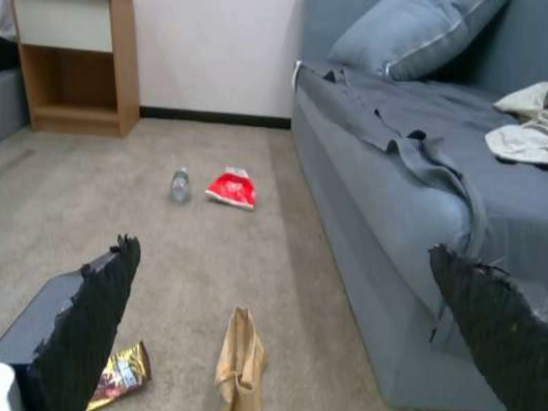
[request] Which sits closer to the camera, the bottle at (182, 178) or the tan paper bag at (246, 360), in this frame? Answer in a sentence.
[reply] Looking at the bottle at (182, 178) and the tan paper bag at (246, 360), what sits nearer the lens is the tan paper bag.
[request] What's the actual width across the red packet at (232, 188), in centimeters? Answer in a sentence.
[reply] The real-world width of the red packet at (232, 188) is close to 14.5 cm.
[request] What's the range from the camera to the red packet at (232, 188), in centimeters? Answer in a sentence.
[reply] Looking through the camera, the red packet at (232, 188) is about 111.9 cm away.
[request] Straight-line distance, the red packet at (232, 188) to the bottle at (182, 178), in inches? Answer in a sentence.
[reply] The segment joining the red packet at (232, 188) and the bottle at (182, 178) has a length of 6.5 in.
